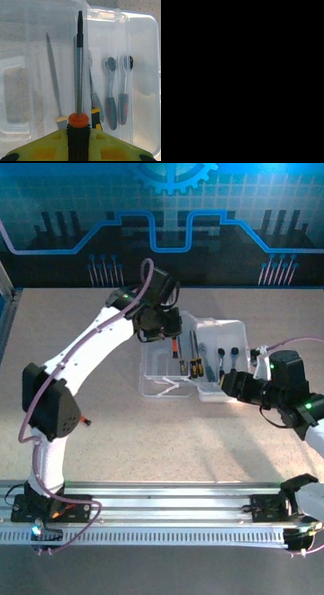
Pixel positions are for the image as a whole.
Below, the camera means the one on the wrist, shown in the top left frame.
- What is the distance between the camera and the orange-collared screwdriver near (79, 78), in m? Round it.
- It's about 0.08m away.
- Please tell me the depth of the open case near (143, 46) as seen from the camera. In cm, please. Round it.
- Roughly 32cm from the viewpoint.
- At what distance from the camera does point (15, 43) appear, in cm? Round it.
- Close to 26cm.
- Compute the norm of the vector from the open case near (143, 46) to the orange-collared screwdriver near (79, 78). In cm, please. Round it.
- Looks like 28cm.
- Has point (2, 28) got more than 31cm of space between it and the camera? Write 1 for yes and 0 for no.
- 0
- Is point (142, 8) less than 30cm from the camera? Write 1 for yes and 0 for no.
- 0
